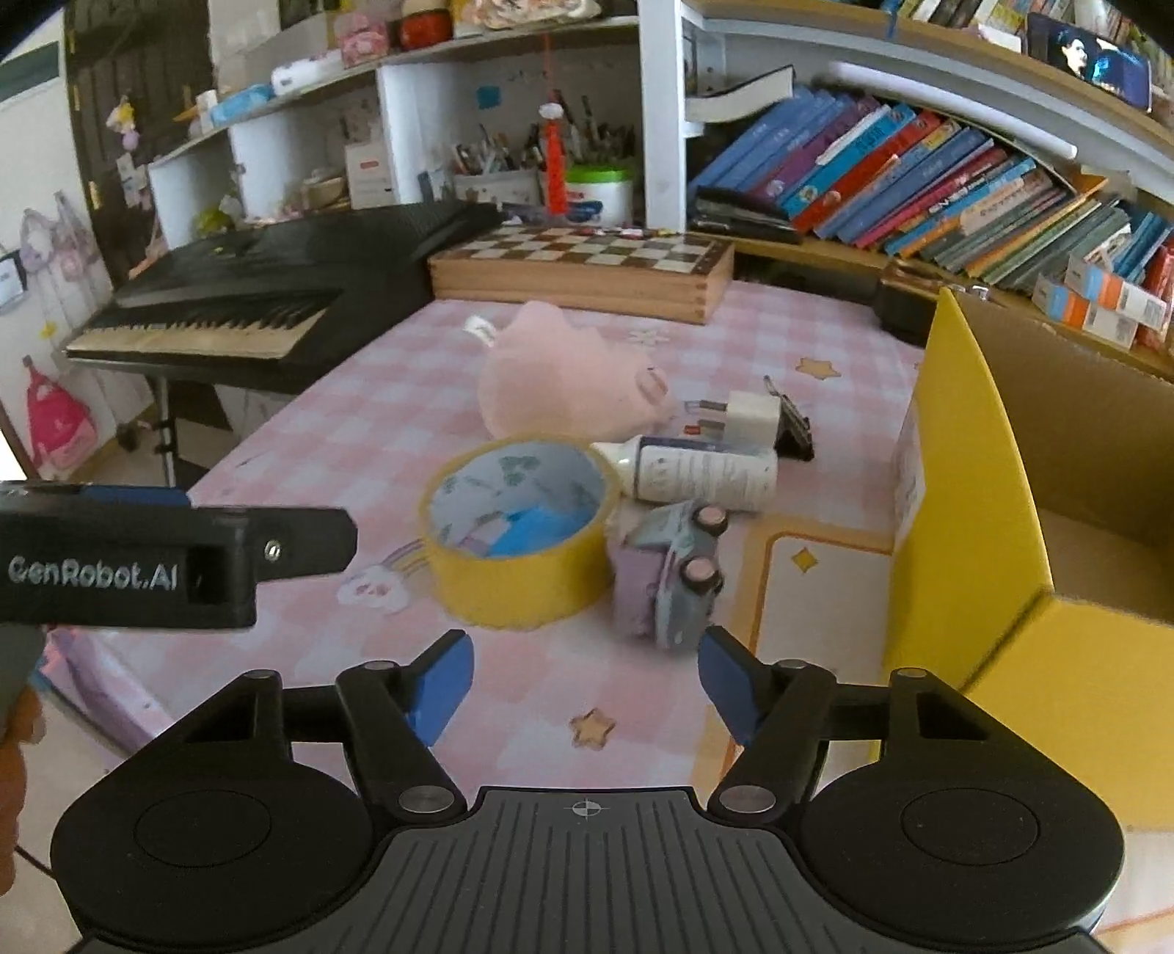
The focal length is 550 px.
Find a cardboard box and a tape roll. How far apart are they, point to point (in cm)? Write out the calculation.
Cardboard box: at (1033, 561), depth ≈ 9.4 cm
Tape roll: at (511, 475), depth ≈ 26.5 cm
Offset in the image plane ≈ 14.1 cm
Depth offset = 26.5 - 9.4 = 17.1 cm
Total distance = sqrt(offset in the image plane^2 + depth offset^2) = sqrt(14.1^2 + 17.1^2) = 22.2 cm
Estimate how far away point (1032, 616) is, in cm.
9.0
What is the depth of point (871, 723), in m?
0.076
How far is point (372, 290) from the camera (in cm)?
49.5
